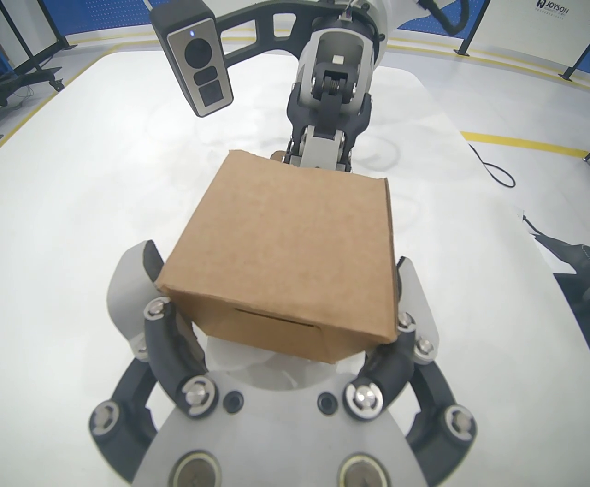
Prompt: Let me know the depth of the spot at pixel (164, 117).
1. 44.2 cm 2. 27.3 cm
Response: 2. 27.3 cm

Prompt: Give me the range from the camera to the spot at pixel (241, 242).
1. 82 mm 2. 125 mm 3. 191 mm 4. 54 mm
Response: 1. 82 mm

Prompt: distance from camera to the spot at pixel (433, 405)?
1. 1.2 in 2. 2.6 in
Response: 2. 2.6 in

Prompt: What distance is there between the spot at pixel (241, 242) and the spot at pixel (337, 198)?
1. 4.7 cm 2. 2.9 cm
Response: 1. 4.7 cm

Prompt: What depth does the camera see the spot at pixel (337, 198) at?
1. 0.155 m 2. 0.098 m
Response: 2. 0.098 m

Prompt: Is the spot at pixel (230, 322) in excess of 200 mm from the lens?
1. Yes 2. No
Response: 2. No

